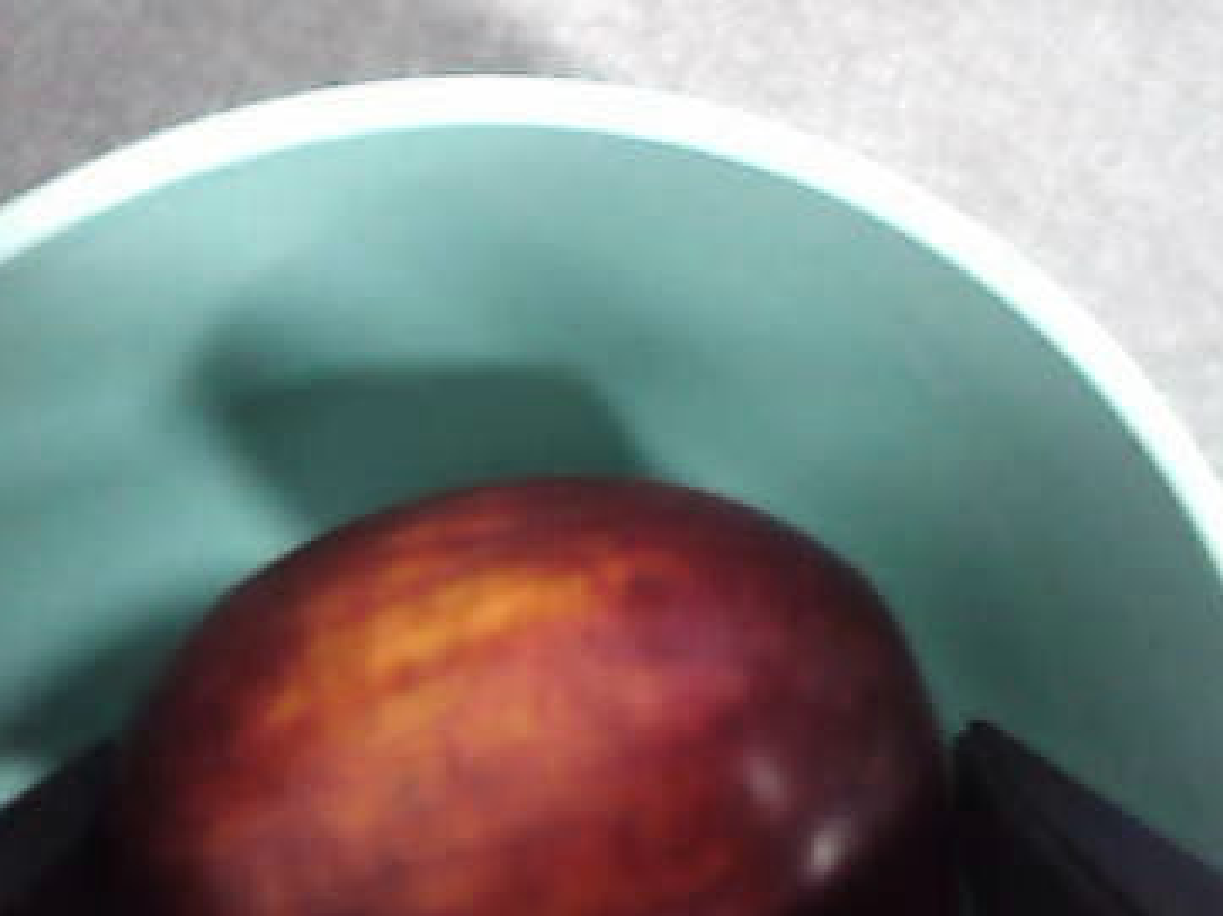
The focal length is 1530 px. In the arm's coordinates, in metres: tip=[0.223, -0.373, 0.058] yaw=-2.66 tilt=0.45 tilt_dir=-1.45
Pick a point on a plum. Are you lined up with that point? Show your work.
Plum: pixel (535, 843)
Where the gripper would land: (565, 775)
Gap right in the image ≈ -0.007 m
Gap up in the image ≈ 0.001 m
Image right, in the arm's axes = (cos(yaw), sin(yaw)) = (cos(-2.66), sin(-2.66)) = (-0.886, -0.463)
Image up, in the arm's axes = (-sin(yaw), cos(yaw)) = (0.463, -0.886)
Move = gap right · image right + gap up · image up = -0.007 · (-0.886, -0.463) + 0.001 · (0.463, -0.886) = (0.007, 0.002) m
Target = tip + move = (0.223, -0.373) + (0.007, 0.002) = (0.230, -0.371) m
Distance to move = √(0.007² + 0.002²) = 0.007 m
Lined up (within 0.02 m)? 0.007 < 0.02, so yes
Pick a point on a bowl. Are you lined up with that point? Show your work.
Bowl: pixel (464, 140)
Where the gripper would land: (565, 775)
Gap right in the image ≈ -0.011 m
Gap up in the image ≈ 0.046 m
Image right, in the arm's axes = (cos(yaw), sin(yaw)) = (cos(-2.66), sin(-2.66)) = (-0.886, -0.463)
Image up, in the arm's axes = (-sin(yaw), cos(yaw)) = (0.463, -0.886)
Move = gap right · image right + gap up · image up = -0.011 · (-0.886, -0.463) + 0.046 · (0.463, -0.886) = (0.031, -0.036) m
Target = tip + move = (0.223, -0.373) + (0.031, -0.036) = (0.254, -0.409) m
Distance to move = √(0.031² + (-0.036)²) = 0.048 m
Lined up (within 0.02 m)? 0.048 ≥ 0.02, so no
